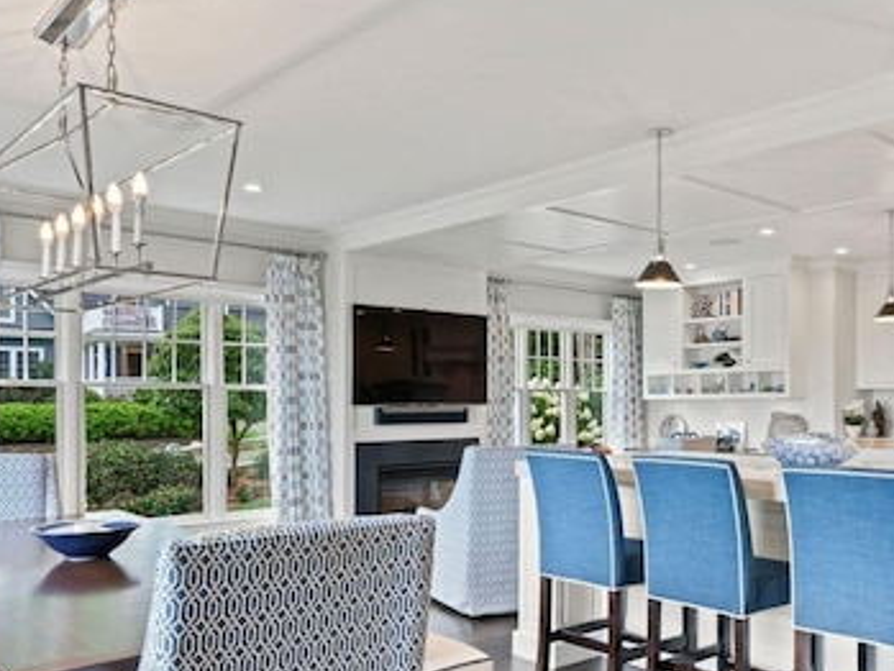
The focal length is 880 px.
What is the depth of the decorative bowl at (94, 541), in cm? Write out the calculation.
Edges: (34, 527), (139, 527)
Real size ≈ 32.6 cm
Size in pixels = 139 - 34 = 105 px
Distance = focal length · real size / size in pixels = 880 · 32.6 / 105 = 273.2 cm
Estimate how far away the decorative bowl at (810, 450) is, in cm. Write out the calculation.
Edges: (764, 450), (856, 450)
Real size ≈ 35.1 cm
Size in pixels = 856 - 764 = 92 px
Distance = focal length · real size / size in pixels = 880 · 35.1 / 92 = 335.7 cm
